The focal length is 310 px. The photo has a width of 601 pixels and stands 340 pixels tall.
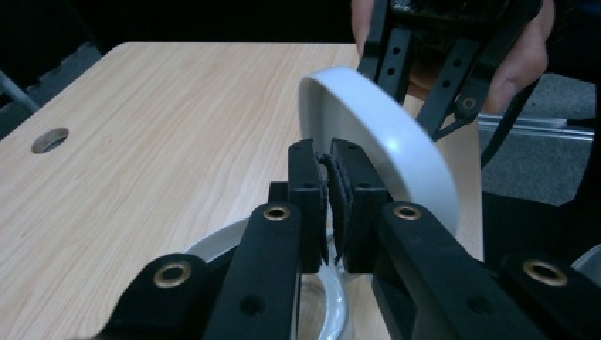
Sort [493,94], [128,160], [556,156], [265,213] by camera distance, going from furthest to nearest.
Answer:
1. [556,156]
2. [128,160]
3. [493,94]
4. [265,213]

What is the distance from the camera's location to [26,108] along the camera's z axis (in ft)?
4.358

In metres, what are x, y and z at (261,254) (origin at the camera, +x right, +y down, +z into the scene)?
(-0.008, 0.017, 0.062)

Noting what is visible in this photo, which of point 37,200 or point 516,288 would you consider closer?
point 516,288

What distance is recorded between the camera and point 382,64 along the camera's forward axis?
162 millimetres

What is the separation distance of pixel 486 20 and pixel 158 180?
318mm

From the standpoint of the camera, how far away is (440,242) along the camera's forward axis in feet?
0.212

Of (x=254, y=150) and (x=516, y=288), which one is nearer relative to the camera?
(x=516, y=288)

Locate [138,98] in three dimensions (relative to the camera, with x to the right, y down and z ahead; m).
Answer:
(-0.235, -0.104, 0.442)

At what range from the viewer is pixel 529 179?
3.379ft

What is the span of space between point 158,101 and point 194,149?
12.9 centimetres

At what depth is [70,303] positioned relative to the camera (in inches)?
10.15

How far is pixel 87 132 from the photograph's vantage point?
408 mm

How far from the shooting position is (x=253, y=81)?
423 millimetres

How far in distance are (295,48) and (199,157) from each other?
230mm

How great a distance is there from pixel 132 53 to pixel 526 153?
49.13 inches

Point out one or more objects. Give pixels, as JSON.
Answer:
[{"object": "lid", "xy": [376, 135]}]

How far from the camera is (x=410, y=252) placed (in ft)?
0.203
